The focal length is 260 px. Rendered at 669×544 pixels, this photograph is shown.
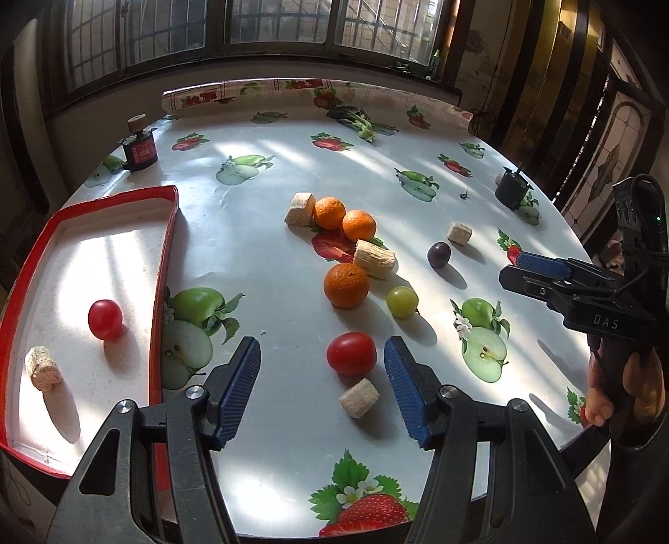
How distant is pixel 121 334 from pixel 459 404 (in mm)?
227

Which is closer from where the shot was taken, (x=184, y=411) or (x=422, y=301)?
(x=184, y=411)

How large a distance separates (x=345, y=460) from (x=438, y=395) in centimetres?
10.7

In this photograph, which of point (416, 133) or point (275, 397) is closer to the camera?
point (275, 397)

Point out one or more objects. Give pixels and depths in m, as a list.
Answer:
- glossy fruit-printed tabletop (293,482): 0.123 m
- pale cork-like cylinder (358,398): 0.148 m
- red-rimmed white tray (165,259): 0.196 m
- small round red cherry tomato (351,352): 0.162 m

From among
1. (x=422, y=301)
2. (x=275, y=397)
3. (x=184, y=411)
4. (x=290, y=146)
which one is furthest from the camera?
(x=290, y=146)

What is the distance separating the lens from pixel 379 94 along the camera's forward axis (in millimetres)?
555

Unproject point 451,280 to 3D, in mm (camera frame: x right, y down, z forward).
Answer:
(137, 6, 248)

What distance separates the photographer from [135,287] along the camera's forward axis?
0.191 meters

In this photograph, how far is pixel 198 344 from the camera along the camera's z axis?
17.6 centimetres

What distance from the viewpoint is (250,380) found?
0.321 ft

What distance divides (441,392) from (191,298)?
19.8cm

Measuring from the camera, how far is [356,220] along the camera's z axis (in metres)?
0.242

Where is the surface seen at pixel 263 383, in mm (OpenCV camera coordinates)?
(-41, 76, 166)

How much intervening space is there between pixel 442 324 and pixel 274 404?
158mm

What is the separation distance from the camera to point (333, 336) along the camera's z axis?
7.70 inches

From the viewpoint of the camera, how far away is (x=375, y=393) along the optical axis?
0.494ft

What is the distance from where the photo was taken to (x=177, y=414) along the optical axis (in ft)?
0.201
